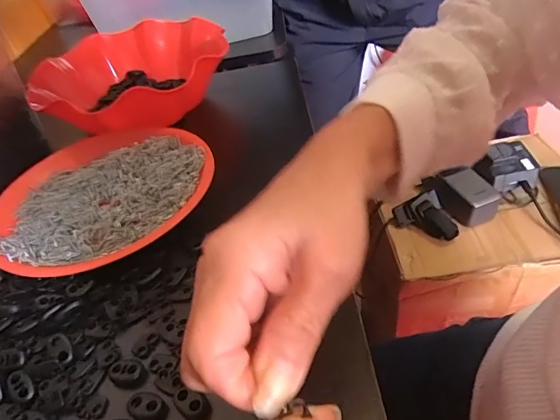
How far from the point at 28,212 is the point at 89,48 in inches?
10.65

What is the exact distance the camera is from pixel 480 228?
658mm

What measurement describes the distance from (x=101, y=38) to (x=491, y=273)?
619 millimetres

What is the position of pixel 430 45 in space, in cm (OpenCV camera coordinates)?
(9.6, -10.5, 27.6)

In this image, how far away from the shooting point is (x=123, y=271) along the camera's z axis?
30.5 centimetres

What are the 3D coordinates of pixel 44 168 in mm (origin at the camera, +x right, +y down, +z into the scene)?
(-237, -42, 424)

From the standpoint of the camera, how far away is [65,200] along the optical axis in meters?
0.39

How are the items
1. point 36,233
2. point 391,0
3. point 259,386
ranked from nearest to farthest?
point 259,386 → point 36,233 → point 391,0

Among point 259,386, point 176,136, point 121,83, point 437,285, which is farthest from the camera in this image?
point 437,285

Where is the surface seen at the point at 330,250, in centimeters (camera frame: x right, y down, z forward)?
(2.1, 1.7, 17.2)

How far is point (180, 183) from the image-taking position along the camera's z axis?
14.46 inches

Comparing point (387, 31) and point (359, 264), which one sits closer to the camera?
point (359, 264)

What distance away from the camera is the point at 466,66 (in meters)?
0.27

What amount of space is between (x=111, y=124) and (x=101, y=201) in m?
0.10

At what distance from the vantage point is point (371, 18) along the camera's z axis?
0.71 metres

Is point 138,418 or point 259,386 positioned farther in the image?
point 138,418

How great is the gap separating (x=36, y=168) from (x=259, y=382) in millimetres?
371

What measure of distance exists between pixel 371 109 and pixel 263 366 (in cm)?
15.1

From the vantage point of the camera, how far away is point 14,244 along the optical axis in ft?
1.09

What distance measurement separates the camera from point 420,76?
0.26m

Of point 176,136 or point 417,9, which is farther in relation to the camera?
point 417,9

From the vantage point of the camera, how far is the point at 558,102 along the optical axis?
0.31m

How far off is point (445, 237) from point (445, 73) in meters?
0.43
